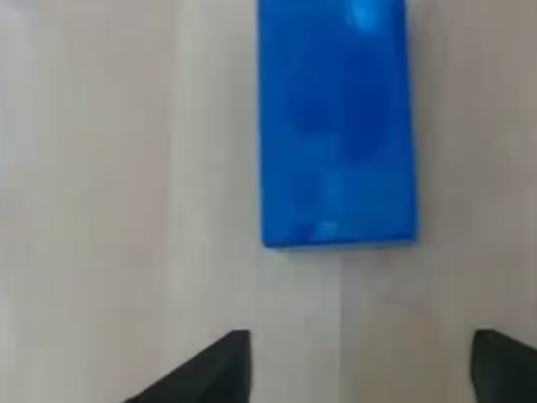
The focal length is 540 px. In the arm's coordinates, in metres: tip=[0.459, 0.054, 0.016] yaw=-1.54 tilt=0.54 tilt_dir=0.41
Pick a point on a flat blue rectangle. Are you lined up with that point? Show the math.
Flat blue rectangle: pixel (337, 109)
Going straight down, the gripper lands at: (368, 346)
Offset right in the image ≈ -0.002 m
Offset up in the image ≈ 0.049 m
Image right, in the arm's axes = (cos(yaw), sin(yaw)) = (cos(-1.54), sin(-1.54)) = (0.031, -1.000)
Image up, in the arm's axes = (-sin(yaw), cos(yaw)) = (1.000, 0.031)
Move = offset right × image right + offset up × image up = -0.002 × (0.031, -1.000) + 0.049 × (1.000, 0.031) = (0.049, 0.004) m
New position = tip + move = (0.459, 0.054) + (0.049, 0.004) = (0.508, 0.058) m
Length of the move = √(0.049² + 0.004²) = 0.049 m
Lined up (within 0.02 m)? 0.049 ≥ 0.02, so no
